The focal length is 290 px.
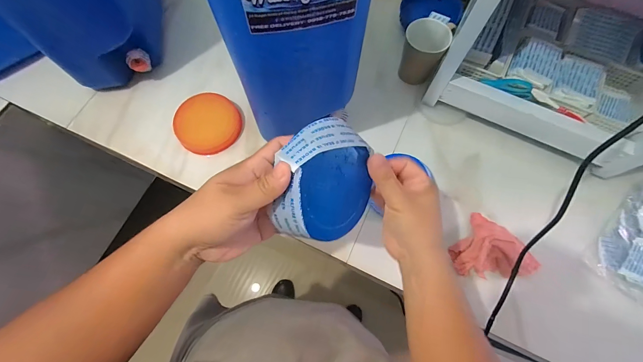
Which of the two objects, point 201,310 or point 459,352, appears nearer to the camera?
point 459,352

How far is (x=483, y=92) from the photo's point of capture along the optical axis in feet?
1.694

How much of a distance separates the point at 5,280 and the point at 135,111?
62.1 cm

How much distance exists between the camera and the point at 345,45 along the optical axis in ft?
1.123

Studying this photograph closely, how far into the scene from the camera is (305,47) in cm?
31.0

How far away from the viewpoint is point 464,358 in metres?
0.293

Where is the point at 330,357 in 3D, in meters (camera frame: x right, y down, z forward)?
(0.010, 0.185, 0.306)

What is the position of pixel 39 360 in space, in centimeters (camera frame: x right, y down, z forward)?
(-23.0, 14.7, 23.8)

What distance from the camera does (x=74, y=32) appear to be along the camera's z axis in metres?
0.501

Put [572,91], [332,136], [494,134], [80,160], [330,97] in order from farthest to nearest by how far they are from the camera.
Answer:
[80,160] > [494,134] > [572,91] > [330,97] > [332,136]

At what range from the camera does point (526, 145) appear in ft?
1.879

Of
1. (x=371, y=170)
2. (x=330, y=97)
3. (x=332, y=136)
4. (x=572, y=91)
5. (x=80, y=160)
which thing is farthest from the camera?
(x=80, y=160)

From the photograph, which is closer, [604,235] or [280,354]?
[280,354]

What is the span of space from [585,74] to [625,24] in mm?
144

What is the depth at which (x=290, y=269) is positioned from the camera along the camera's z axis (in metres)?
1.704

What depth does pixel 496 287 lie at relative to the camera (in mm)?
472

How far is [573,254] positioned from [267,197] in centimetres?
54.1

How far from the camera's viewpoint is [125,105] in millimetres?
583

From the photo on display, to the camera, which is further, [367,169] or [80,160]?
[80,160]

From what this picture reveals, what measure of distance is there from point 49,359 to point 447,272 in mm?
366

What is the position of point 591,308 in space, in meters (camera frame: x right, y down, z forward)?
(0.434, 0.206, 0.468)

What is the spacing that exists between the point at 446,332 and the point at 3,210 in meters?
0.960

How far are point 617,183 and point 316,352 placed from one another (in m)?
0.607
